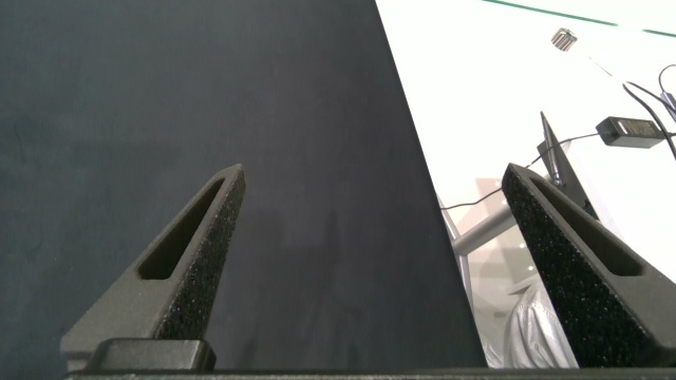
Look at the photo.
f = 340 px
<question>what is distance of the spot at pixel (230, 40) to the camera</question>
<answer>approximately 20.3 in</answer>
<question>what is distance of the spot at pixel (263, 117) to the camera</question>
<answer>approximately 18.1 in</answer>
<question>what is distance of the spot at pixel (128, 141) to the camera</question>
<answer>approximately 15.6 in</answer>
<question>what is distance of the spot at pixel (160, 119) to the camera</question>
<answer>approximately 16.6 in</answer>
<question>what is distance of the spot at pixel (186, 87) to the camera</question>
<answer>approximately 17.9 in</answer>
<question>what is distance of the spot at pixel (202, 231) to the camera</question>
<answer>approximately 3.6 in</answer>
